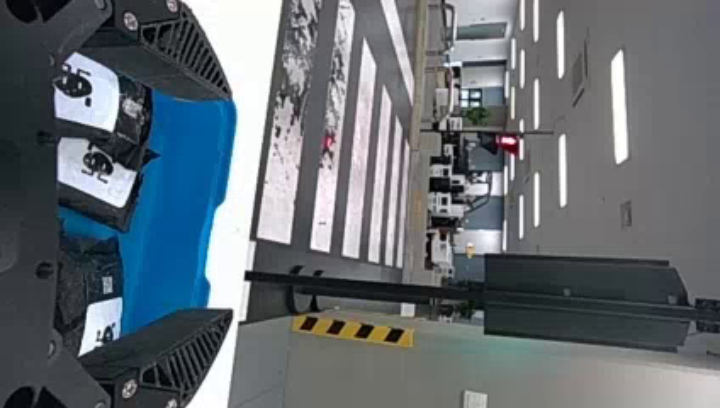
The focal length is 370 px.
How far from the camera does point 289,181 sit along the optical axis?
7.533 feet

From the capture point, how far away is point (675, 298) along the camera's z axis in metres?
1.327

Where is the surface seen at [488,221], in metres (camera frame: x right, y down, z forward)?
(2.312, 0.363, 6.924)

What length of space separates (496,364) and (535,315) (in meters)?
0.718

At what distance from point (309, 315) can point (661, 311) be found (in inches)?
72.73

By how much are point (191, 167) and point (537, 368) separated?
2.133 metres

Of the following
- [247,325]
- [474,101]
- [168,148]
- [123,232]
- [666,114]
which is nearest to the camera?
[123,232]

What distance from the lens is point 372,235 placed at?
4.239m

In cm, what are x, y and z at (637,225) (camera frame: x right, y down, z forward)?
(238.0, 19.9, 319.1)

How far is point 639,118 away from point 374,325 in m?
3.094

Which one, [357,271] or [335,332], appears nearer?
[335,332]

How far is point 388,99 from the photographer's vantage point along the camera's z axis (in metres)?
4.721

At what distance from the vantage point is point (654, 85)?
317.8 centimetres

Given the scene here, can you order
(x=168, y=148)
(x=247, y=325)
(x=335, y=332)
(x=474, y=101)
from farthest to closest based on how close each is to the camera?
(x=474, y=101)
(x=335, y=332)
(x=247, y=325)
(x=168, y=148)

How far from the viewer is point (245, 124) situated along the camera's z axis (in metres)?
0.562

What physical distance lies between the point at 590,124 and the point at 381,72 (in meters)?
2.525

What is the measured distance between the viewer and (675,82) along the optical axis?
293.4cm

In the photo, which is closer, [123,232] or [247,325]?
[123,232]

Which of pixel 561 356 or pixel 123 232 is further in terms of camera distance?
pixel 561 356

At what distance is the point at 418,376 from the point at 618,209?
2.724 m

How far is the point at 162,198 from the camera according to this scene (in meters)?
0.392

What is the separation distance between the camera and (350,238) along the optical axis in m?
3.477

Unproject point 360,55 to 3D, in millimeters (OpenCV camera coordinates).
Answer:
(-41, -1433, 3580)
